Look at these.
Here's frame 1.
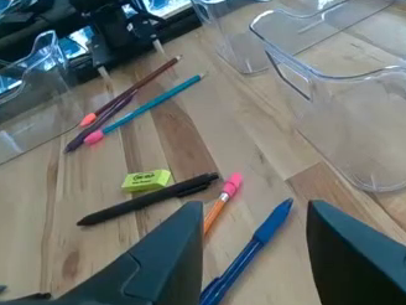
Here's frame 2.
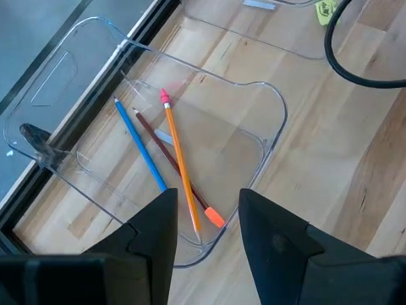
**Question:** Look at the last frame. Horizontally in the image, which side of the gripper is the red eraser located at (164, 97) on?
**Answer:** left

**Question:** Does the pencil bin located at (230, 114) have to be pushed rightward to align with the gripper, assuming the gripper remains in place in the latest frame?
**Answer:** No

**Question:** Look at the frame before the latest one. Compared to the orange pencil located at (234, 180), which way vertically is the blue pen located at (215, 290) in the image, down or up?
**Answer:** down

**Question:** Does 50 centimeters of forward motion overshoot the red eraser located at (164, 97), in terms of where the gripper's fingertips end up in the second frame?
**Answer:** Yes

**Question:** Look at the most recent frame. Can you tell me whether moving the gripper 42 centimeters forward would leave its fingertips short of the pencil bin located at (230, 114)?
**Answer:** No

